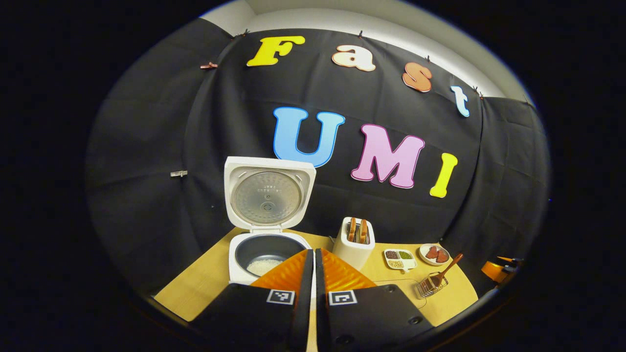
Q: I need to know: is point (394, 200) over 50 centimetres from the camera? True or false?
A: True
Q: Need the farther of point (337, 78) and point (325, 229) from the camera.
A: Point (325, 229)
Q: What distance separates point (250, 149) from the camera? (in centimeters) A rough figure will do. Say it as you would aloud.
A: Sixty-nine centimetres
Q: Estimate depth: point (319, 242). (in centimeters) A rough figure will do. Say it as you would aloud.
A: Sixty-six centimetres
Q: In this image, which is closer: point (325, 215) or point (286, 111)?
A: Point (286, 111)
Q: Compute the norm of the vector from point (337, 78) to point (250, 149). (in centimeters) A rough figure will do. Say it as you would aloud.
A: Fifty-seven centimetres
